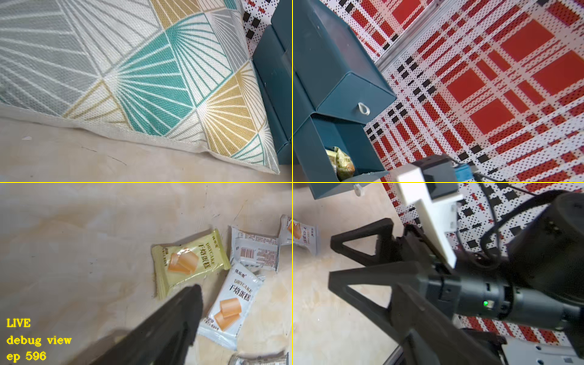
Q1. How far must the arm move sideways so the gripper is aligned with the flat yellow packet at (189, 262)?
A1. 4.9 inches to the left

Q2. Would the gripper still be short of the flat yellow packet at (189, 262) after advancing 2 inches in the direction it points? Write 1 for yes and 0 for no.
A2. 1

